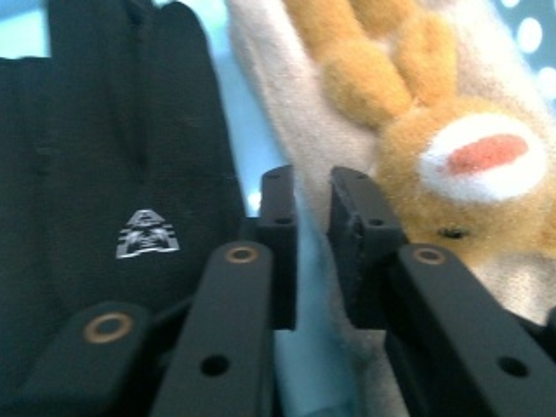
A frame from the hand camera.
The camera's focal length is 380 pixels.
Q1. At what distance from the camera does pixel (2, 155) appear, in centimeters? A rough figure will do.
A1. 11

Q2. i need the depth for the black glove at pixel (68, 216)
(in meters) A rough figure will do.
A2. 0.11

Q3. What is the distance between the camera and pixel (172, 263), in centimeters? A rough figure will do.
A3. 11

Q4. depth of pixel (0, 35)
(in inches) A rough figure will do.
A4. 6

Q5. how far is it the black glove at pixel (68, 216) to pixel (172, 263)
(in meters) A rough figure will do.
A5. 0.03

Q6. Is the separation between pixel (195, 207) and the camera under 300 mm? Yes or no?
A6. Yes

